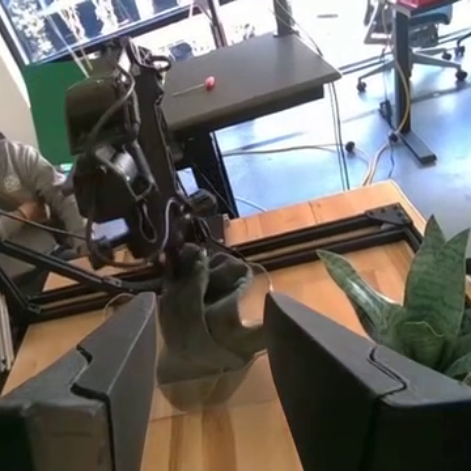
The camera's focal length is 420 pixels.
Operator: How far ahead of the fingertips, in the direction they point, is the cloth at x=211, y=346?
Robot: ~324 millimetres.
